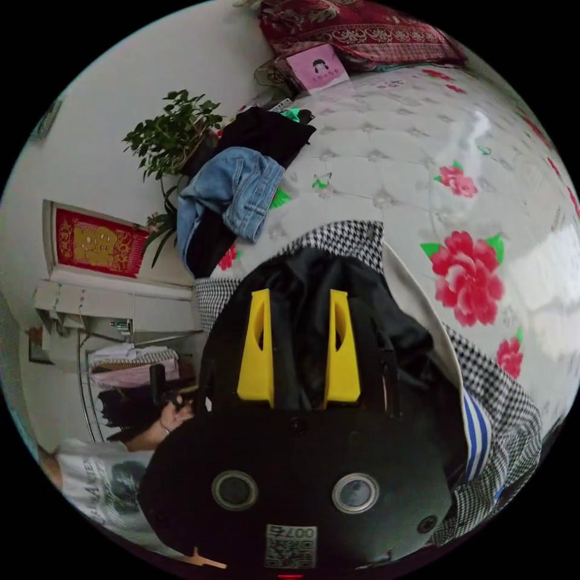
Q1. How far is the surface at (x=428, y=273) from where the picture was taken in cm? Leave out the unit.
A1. 19.0

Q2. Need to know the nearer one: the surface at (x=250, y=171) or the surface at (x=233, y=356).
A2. surface at (x=233, y=356)

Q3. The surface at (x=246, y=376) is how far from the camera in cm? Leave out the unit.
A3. 6.7

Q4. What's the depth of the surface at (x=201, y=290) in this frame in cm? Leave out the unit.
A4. 42.0

